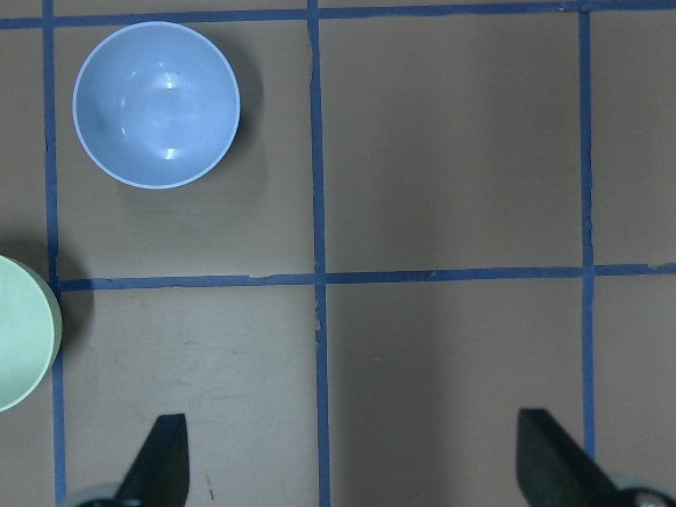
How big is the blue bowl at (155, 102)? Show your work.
Real size ≈ 13.5 cm
Edges: (72, 105), (239, 105)
Size in the image = 239 - 72 = 167 px
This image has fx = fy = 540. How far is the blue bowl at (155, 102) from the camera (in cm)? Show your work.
Depth = focal length * real size / size in the image = 540 * 13.5 / 167 = 43.7 cm
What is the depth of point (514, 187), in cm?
48.5
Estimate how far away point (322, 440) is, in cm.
48.9
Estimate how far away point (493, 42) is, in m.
0.484
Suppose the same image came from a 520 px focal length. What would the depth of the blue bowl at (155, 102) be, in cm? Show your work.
Depth = focal length * real size / size in the image = 520 * 13.5 / 167 = 42.0 cm
